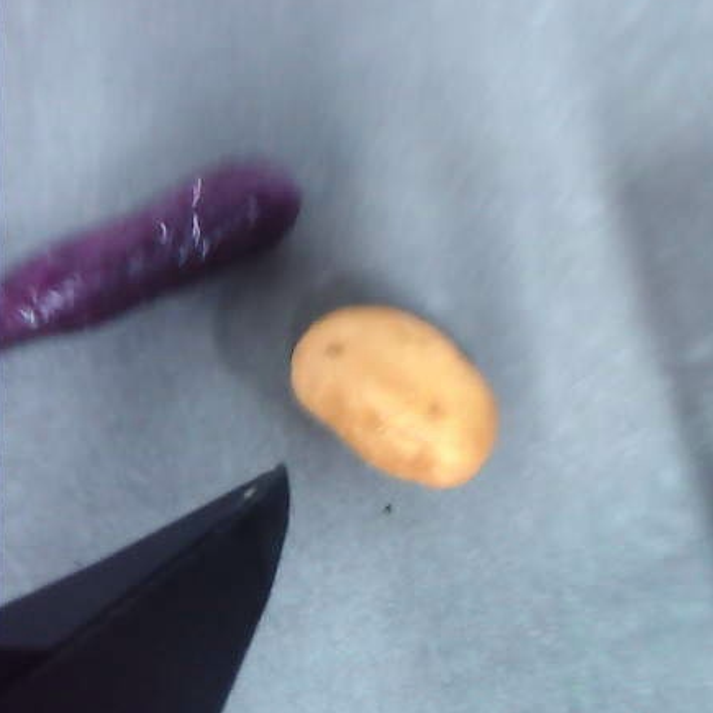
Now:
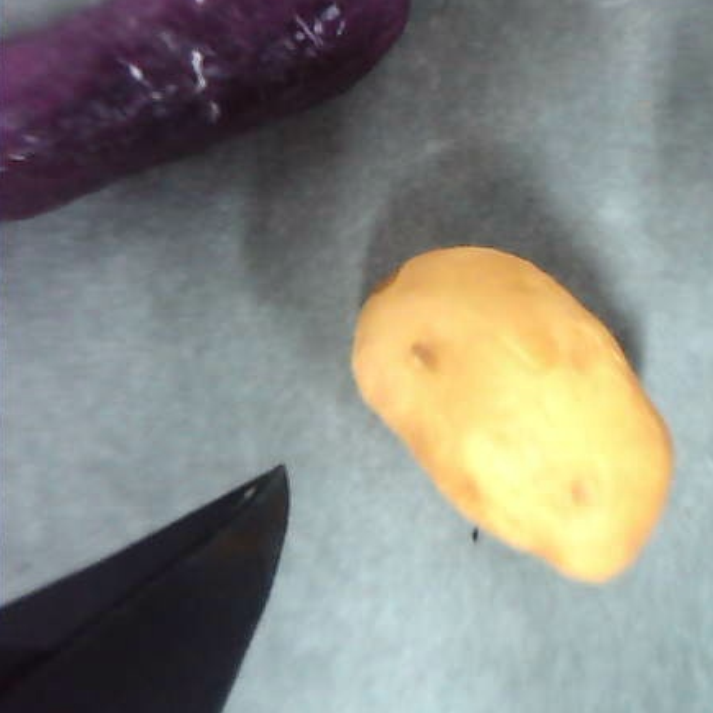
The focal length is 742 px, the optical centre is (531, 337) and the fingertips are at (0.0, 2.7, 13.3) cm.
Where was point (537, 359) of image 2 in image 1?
[400, 338]
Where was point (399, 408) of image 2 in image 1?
[325, 385]
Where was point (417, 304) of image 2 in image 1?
[327, 329]
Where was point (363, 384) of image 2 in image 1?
[300, 383]
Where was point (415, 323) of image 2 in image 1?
[328, 336]
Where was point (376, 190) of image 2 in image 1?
[294, 302]
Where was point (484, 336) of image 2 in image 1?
[369, 333]
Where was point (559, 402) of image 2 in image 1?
[416, 357]
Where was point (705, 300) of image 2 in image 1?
[508, 345]
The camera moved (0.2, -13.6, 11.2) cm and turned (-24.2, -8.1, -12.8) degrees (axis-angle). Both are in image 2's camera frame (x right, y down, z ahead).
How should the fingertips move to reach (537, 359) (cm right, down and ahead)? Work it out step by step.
Match in image 1: (400, 338)
Lens distortion: small
Without the rotation = (400, 338) rotated by (24.2, 8.1, 12.8) degrees = (540, -11)
Disparity in y = -11 - 359 = -370 px
Pixels from centre = -11 - 337 = -348 px
Depth = (focal length * move down - pixels from centre * move ahead) / disparity = (742 * (-13.6) - (-348) * 11.2) / (-370) = (-10091.2 - (-3897.6)) / (-370) = -6193.6 / (-370) = 16.7 cm
Right of the camera = (x - centre x) * depth / focal length = (537 - 531) * 16.7 / 742 = 0.1 cm
Down from the camera = (y - centre y) * depth / focal length = (359 - 337) * 16.7 / 742 = 0.5 cm
Offset = (right, down, depth) - fingertips = (0.1, 0.5, 16.7) - (0.0, 2.7, 13.3) = (0.1, -2.2, 3.4) cm
If I closed now, would that point be between the fingertips? no
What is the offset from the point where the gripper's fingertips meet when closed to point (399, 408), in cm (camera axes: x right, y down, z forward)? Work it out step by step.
Match in image 1: (325, 385)
Lens distortion: small
Without the rotation = (325, 385) rotated by (24.2, 8.1, 12.8) degrees = (455, 26)
Disparity in y = 26 - 408 = -382 px
Pixels from centre = 26 - 337 = -311 px
Depth = (focal length * move down - pixels from centre * move ahead) / disparity = (742 * (-13.6) - (-311) * 11.2) / (-382) = (-10091.2 - (-3483.2)) / (-382) = -6608 / (-382) = 17.3 cm
Right of the camera = (x - centre x) * depth / focal length = (399 - 531) * 17.3 / 742 = -3.1 cm
Down from the camera = (y - centre y) * depth / focal length = (408 - 337) * 17.3 / 742 = 1.7 cm
Offset = (right, down, depth) - fingertips = (-3.1, 1.7, 17.3) - (0.0, 2.7, 13.3) = (-3.1, -1.0, 4.0) cm
If I closed now, would that point be between the fingertips? no
